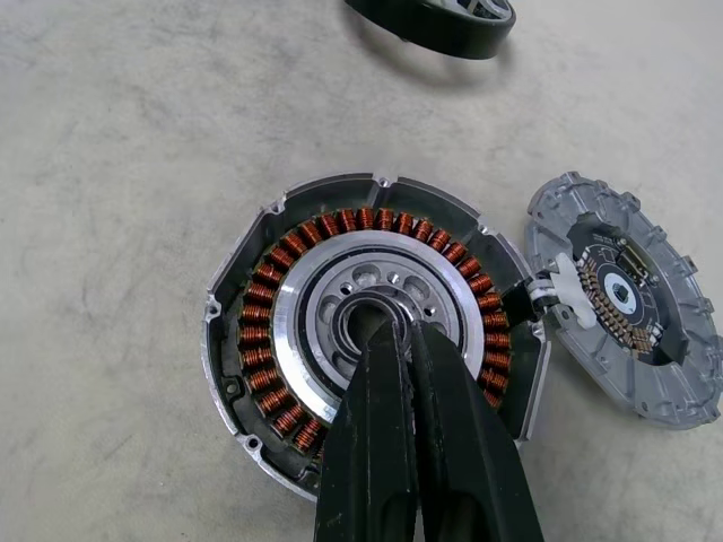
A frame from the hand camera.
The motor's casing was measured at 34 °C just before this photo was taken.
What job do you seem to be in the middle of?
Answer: I seem to be taking apart or putting together an electric motor.
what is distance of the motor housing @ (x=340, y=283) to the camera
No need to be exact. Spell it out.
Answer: twelve centimetres
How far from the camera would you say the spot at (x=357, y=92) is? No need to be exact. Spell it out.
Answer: nineteen centimetres
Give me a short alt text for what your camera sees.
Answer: A robot's dark gripper reaches over an opened motor, with other parts lying on a grey surface.
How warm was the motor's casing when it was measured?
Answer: It was measured at 34 °C.
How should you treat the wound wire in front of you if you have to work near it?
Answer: Gently, without scraping the wire.
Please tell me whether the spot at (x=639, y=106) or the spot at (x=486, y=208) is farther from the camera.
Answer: the spot at (x=639, y=106)
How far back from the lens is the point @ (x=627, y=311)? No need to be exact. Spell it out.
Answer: fifteen centimetres
